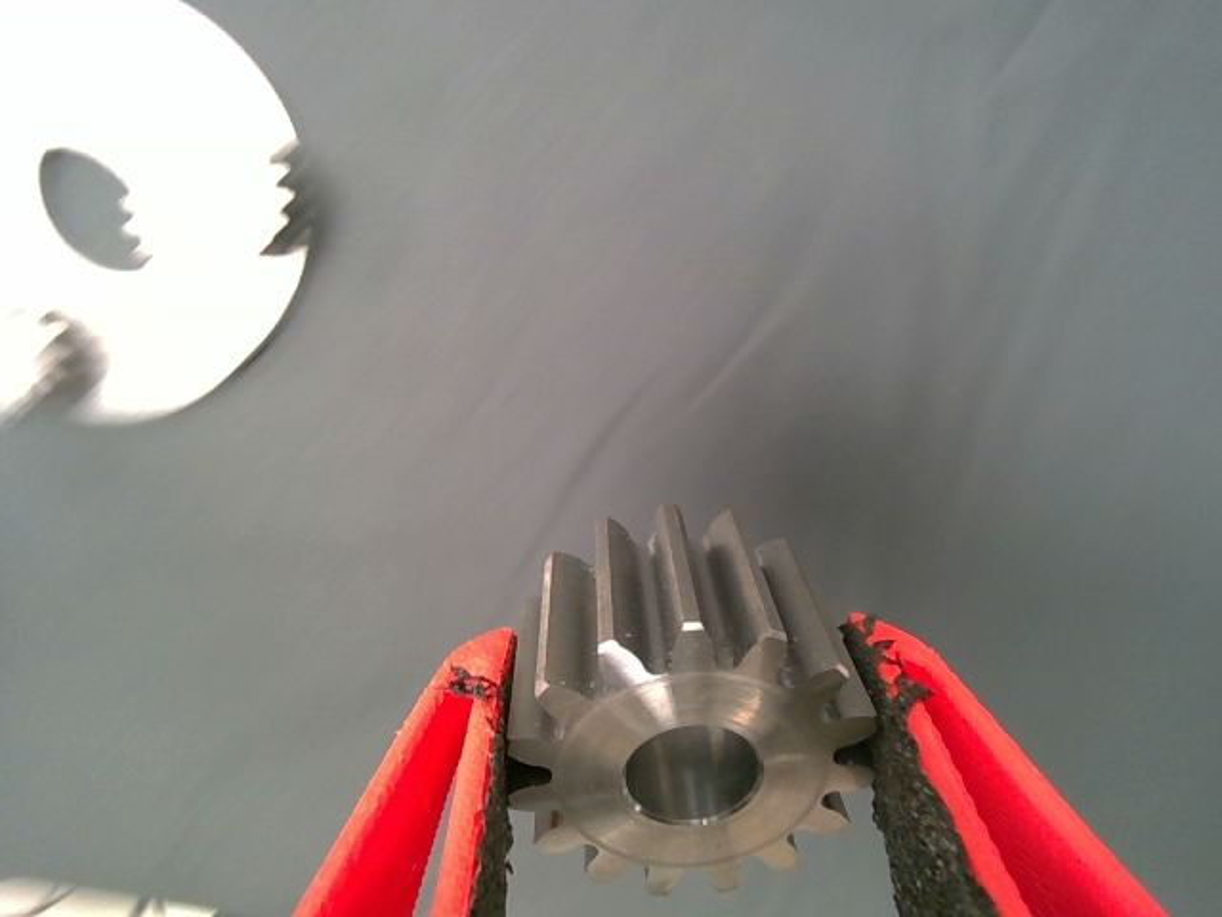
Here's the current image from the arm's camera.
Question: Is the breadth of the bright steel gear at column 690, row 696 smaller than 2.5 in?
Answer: Yes.

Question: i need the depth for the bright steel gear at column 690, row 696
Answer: 3 in.

